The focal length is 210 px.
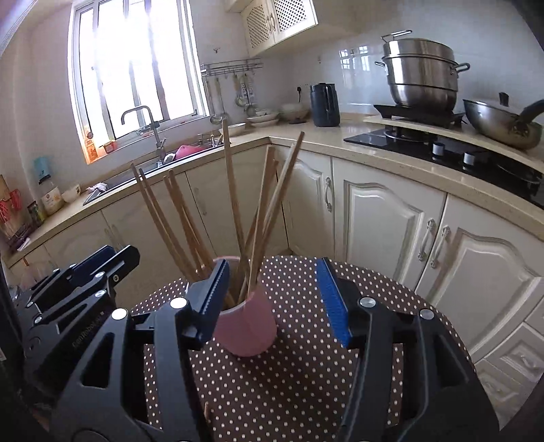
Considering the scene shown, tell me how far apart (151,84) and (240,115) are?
28.79 inches

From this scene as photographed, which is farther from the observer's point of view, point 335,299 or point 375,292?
point 375,292

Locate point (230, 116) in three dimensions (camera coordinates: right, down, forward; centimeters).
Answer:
(-31.5, -67.2, 140.1)

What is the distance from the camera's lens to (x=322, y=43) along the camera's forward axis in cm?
101.5

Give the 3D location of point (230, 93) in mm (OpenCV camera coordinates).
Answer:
(-312, -836, 1329)

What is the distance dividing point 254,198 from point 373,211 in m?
0.62

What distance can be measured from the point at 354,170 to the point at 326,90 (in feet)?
1.77

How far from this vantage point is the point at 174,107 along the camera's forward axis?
126.3 cm

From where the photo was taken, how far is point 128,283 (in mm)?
847

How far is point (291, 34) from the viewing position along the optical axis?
850 millimetres

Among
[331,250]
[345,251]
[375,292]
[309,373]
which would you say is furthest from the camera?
[331,250]

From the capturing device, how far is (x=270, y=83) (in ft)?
4.68

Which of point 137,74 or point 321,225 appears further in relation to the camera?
point 137,74

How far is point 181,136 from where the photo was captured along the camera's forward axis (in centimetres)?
126.8

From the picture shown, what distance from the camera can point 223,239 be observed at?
1063 millimetres

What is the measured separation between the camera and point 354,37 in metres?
0.84

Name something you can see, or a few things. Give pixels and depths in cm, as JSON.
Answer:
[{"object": "brown polka-dot tablecloth", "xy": [299, 384], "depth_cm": 17.9}]

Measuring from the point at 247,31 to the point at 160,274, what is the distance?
1.72 meters
